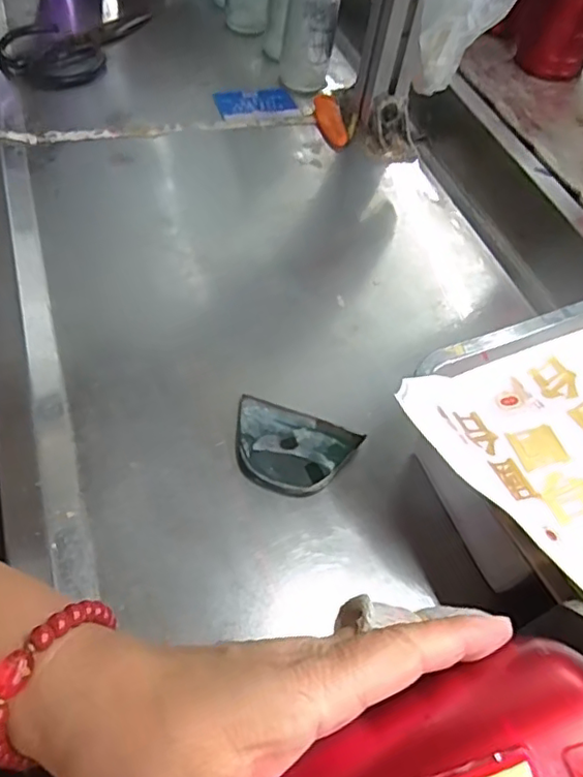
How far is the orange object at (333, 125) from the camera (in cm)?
64.4
